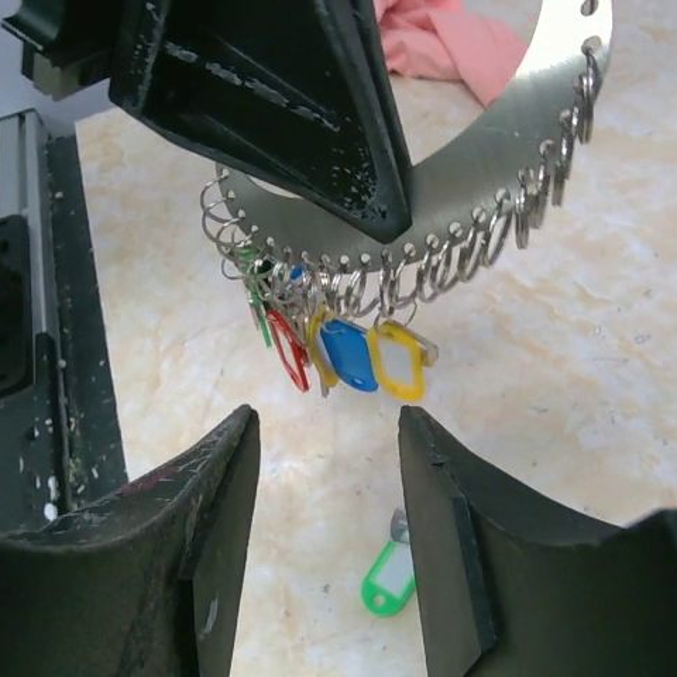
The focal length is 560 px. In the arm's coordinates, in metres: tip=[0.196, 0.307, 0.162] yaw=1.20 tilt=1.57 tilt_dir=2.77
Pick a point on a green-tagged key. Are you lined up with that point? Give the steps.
Green-tagged key: pixel (389, 584)
Where the gripper would land, going straight down: (373, 583)
Offset right in the picture ≈ 0.008 m
Offset up in the picture ≈ 0.000 m
Picture right, in the arm's axes = (cos(yaw), sin(yaw)) = (cos(1.20), sin(1.20)) = (0.362, 0.932)
Picture up, in the arm's axes = (-sin(yaw), cos(yaw)) = (-0.932, 0.362)
Move = offset right * picture right + offset up * picture up = 0.008 * (0.362, 0.932) + 0.000 * (-0.932, 0.362) = (0.003, 0.007) m
Goal = tip + move = (0.196, 0.307) + (0.003, 0.007) = (0.199, 0.314) m
Distance to move = sqrt(0.003^2 + 0.007^2) = 0.008 m
Lined up (within 0.02 m)? 0.008 < 0.02, so yes
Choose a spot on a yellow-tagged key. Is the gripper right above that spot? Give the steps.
Yellow-tagged key: pixel (398, 351)
Where the gripper would land, going straight down: (373, 583)
Offset right in the picture ≈ 0.020 m
Offset up in the picture ≈ 0.048 m
Picture right, in the arm's axes = (cos(yaw), sin(yaw)) = (cos(1.20), sin(1.20)) = (0.362, 0.932)
Picture up, in the arm's axes = (-sin(yaw), cos(yaw)) = (-0.932, 0.362)
Move = offset right * picture right + offset up * picture up = 0.020 * (0.362, 0.932) + 0.048 * (-0.932, 0.362) = (-0.037, 0.036) m
Goal = tip + move = (0.196, 0.307) + (-0.037, 0.036) = (0.159, 0.343) m
Distance to move = sqrt((-0.037)^2 + 0.036^2) = 0.052 m
Lined up (within 0.02 m)? 0.052 >= 0.02, so no
